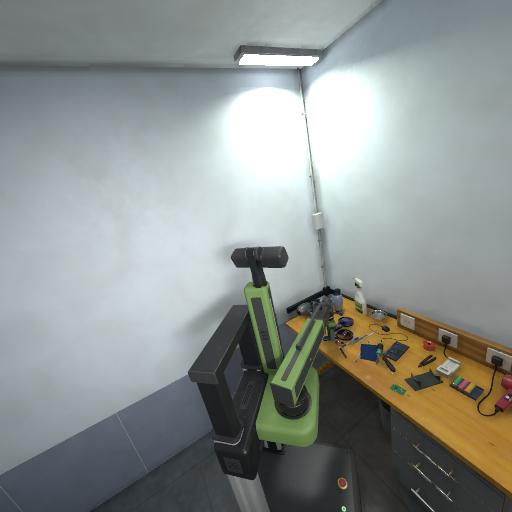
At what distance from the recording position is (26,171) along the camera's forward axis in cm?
108.3

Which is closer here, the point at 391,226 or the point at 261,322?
the point at 261,322

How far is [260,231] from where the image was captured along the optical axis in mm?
1734

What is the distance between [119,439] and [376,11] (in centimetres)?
289.7

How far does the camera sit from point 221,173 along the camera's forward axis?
1517 millimetres

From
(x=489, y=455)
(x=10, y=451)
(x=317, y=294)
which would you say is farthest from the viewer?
(x=317, y=294)

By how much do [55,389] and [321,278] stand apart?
2.014 meters

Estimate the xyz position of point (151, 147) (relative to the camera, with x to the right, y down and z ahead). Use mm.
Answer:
(-597, -620, 1304)

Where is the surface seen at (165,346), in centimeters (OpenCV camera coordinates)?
(-61.5, 61.5, 155.0)

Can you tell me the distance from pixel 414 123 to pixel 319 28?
0.719 metres

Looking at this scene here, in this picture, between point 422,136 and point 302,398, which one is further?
point 422,136

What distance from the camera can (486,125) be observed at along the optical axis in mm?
942

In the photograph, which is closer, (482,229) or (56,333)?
(482,229)

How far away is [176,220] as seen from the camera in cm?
143.8

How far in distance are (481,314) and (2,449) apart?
2635mm

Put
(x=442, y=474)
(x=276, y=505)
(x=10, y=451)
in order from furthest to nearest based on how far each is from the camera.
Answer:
(x=10, y=451) → (x=276, y=505) → (x=442, y=474)

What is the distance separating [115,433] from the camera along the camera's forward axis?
1.495 meters

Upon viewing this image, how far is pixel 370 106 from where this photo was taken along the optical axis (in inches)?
51.76

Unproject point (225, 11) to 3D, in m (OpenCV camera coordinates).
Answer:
(-0.129, -1.030, 0.961)

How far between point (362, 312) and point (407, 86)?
1375 mm

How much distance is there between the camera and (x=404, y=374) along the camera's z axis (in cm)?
118.1

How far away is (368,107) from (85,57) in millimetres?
1467

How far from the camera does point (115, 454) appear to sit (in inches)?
59.85
